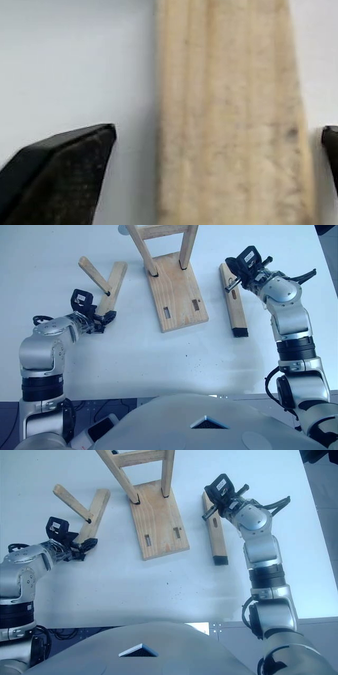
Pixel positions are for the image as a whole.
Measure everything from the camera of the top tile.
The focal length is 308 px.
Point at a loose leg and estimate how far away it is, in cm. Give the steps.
Location: (227, 143)
Opposite edges: (159, 81), (298, 80)
Size in the image = √((298 - 159)² + (81 - 80)²) = 139 px
Real size ≈ 3.9 cm
Depth = focal length × real size / size in the image = 308 × 3.9 / 139 = 8.6 cm
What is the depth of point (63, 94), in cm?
10.1
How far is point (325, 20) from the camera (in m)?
0.108
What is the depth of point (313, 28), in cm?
10.9
